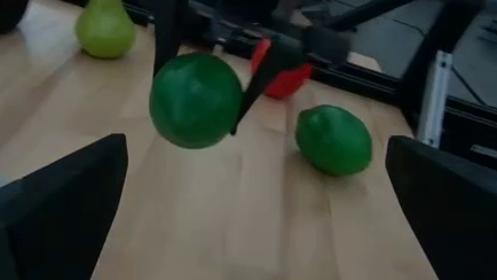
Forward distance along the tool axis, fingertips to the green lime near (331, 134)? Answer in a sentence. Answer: Looking down the gripper's axis, the fingertips are behind the green lime near (331, 134) by 0.244 m.
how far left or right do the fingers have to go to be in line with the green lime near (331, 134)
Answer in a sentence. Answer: The horizontal offset in the image from the tool tip to the green lime near (331, 134) is 0.092 m right.
